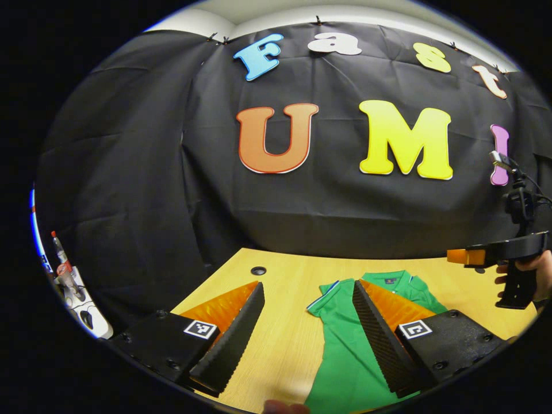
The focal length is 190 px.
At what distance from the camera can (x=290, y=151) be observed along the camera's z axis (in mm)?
598

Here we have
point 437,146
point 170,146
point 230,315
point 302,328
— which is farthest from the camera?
point 170,146

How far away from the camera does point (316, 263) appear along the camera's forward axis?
598 millimetres

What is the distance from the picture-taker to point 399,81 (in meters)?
0.390

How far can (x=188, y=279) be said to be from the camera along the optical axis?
721 mm

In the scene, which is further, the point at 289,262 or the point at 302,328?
the point at 289,262

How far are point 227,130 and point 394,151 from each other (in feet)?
2.032

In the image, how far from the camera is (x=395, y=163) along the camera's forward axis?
480mm

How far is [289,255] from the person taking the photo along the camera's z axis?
670 millimetres

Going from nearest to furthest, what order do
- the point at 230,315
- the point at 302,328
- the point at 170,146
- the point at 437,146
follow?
the point at 230,315, the point at 302,328, the point at 437,146, the point at 170,146

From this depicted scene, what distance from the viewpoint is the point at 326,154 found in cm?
55.8

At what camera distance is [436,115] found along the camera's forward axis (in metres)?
0.369

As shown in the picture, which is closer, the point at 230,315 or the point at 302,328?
the point at 230,315

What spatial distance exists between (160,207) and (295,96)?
2.265 feet

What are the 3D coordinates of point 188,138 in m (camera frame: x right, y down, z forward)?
(-0.383, -0.320, 0.670)

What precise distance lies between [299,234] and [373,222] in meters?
0.266

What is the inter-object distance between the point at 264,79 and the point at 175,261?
36.16 inches

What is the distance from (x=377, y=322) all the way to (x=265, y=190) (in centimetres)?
61.2

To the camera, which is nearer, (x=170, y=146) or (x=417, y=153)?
(x=417, y=153)

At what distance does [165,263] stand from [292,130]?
0.766 m

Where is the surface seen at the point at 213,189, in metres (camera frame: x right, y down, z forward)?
(-0.254, -0.079, 0.711)

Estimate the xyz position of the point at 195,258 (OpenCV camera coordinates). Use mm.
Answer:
(-375, 258, 754)

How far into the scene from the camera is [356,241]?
0.586 metres
